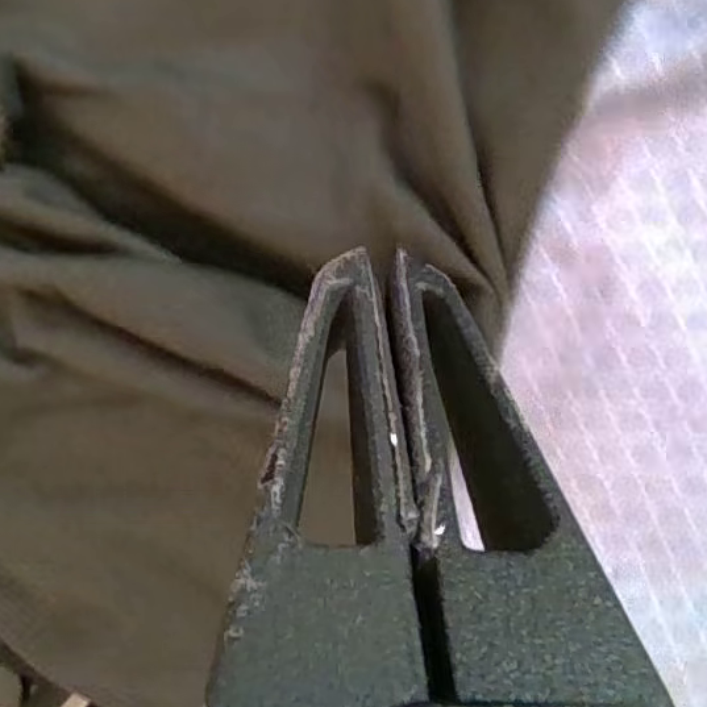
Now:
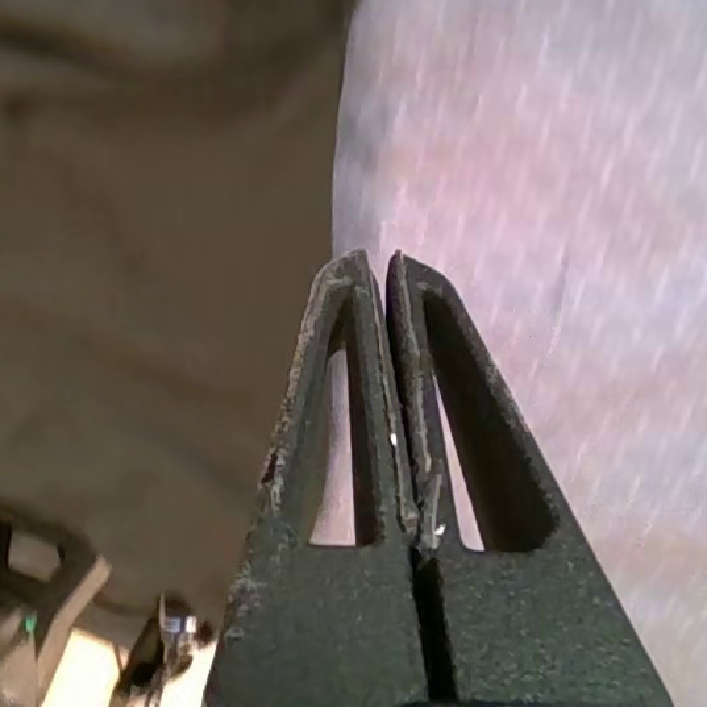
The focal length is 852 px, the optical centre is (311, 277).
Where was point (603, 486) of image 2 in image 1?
out of view
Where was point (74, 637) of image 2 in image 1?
out of view
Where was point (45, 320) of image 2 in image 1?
[166, 562]
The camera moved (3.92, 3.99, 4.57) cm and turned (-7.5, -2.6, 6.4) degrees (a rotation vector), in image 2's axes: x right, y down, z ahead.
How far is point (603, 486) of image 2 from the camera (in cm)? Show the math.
Match in image 1: out of view, so can't triangulate
Estimated depth ≈ 18.2 cm
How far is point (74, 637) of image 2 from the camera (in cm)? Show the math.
Match in image 1: out of view, so can't triangulate
Estimated depth ≈ 74.5 cm
